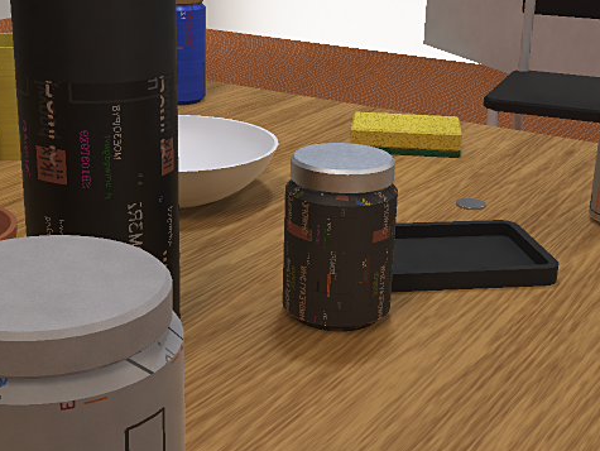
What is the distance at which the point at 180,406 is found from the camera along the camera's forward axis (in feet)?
1.07

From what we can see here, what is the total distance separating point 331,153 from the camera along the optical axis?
612 millimetres

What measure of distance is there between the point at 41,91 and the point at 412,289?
27.6cm

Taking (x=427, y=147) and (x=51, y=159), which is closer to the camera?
(x=51, y=159)

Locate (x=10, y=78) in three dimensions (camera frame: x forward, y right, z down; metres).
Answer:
(0.905, -0.255, -0.129)

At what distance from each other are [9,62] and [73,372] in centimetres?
66.6

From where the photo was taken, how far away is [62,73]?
0.52 metres

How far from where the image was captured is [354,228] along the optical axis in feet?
1.93

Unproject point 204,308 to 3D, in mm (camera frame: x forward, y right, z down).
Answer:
(641, -60, 52)

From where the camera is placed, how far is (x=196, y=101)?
1.15 meters

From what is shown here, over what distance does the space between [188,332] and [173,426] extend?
28.7cm

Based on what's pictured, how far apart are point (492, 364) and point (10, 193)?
444 millimetres

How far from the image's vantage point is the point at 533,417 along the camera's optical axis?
1.735 ft

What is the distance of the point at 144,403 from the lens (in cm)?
30.5

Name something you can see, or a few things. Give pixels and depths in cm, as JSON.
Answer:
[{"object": "jar", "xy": [47, 396], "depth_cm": 28.7}, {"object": "tray", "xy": [469, 257], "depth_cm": 72.9}]

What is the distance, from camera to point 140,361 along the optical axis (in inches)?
11.98
